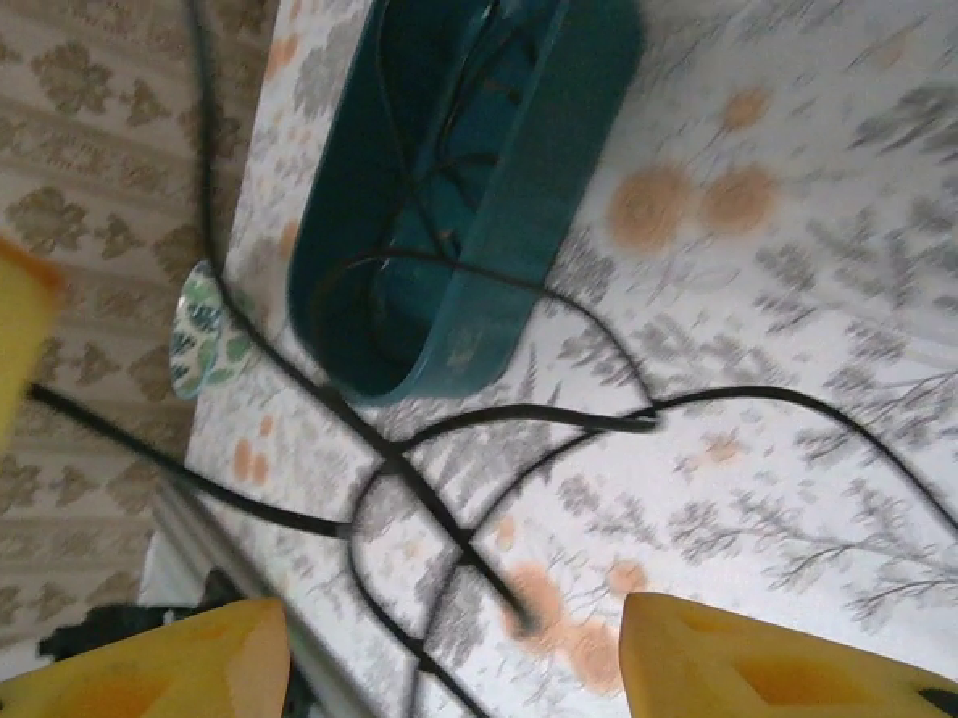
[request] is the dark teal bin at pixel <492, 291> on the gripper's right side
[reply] yes
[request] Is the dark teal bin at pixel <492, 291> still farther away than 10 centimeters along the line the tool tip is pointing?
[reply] yes
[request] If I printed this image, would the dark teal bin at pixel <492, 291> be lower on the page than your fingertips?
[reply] no
